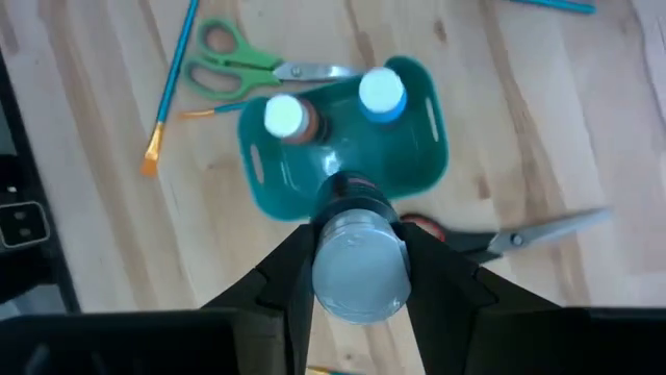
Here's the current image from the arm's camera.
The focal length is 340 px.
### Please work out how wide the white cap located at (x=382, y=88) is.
To fit around the white cap located at (x=382, y=88), the fingers should spread 2.6 cm.

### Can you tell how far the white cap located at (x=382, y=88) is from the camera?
From the viewpoint of this photo, the white cap located at (x=382, y=88) is 20.7 cm away.

